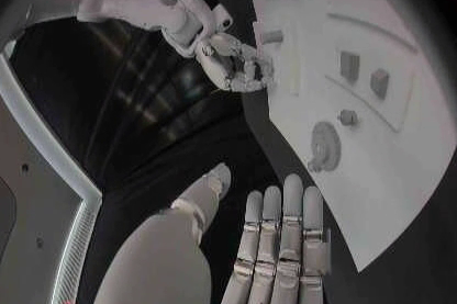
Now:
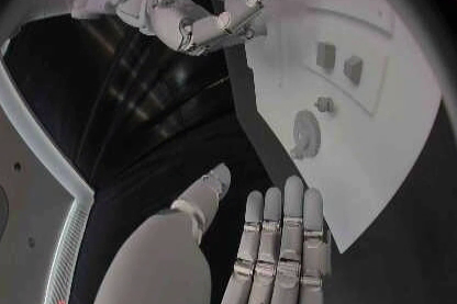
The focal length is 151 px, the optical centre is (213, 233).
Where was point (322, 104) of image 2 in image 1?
[345, 117]
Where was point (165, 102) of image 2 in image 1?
[173, 105]
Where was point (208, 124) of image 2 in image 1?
[216, 127]
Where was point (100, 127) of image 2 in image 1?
[108, 130]
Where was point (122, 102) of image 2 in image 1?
[130, 105]
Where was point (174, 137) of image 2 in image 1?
[182, 140]
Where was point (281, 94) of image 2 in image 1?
[298, 102]
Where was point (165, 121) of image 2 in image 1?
[173, 123]
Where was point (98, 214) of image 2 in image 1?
[106, 216]
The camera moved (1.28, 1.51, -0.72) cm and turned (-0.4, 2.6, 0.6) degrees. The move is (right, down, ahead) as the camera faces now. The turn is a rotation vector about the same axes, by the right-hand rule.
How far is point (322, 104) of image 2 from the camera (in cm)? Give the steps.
In image 1: (345, 117)
Lens distortion: too large to triangulate
Depth: about 10.6 cm
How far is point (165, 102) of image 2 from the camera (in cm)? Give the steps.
In image 1: (173, 105)
Lens distortion: too large to triangulate
Depth: about 95.1 cm
